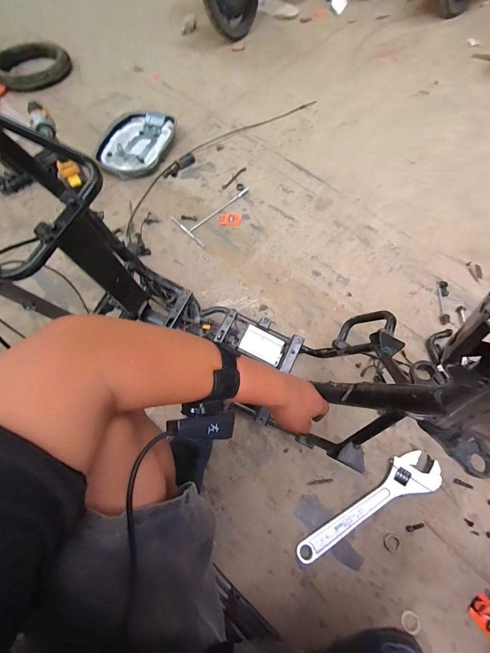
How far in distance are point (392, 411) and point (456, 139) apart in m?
1.36

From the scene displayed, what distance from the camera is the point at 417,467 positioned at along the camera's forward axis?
656mm

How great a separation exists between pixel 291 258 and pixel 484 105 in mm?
1237

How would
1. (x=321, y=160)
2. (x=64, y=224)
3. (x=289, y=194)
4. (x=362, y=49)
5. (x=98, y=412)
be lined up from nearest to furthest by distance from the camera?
(x=98, y=412) < (x=64, y=224) < (x=289, y=194) < (x=321, y=160) < (x=362, y=49)

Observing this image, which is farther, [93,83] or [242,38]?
[242,38]

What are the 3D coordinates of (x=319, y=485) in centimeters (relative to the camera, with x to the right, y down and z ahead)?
(16.7, 35.8, 65.1)

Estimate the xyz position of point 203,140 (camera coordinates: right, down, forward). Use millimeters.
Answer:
(-168, -761, 1236)

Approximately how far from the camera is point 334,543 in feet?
1.92

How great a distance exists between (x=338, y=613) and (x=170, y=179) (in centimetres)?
133.3

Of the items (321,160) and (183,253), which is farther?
(321,160)

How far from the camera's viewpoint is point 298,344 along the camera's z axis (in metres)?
0.72

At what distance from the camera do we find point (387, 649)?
485 millimetres

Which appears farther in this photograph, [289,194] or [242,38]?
[242,38]

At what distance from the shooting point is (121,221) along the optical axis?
1.00 m

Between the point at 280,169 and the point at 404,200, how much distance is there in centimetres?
46.2

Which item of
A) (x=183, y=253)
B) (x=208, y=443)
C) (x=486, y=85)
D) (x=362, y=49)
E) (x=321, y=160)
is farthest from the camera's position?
(x=362, y=49)

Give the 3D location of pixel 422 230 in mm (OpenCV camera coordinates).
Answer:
(591, -320, 986)

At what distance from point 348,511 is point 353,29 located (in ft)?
7.51

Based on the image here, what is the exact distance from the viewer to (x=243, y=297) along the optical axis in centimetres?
89.3

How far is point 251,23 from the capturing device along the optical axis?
1.64 m

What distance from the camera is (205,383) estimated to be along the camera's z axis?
296 millimetres

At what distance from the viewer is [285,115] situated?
1296 millimetres

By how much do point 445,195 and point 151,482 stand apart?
1287 millimetres
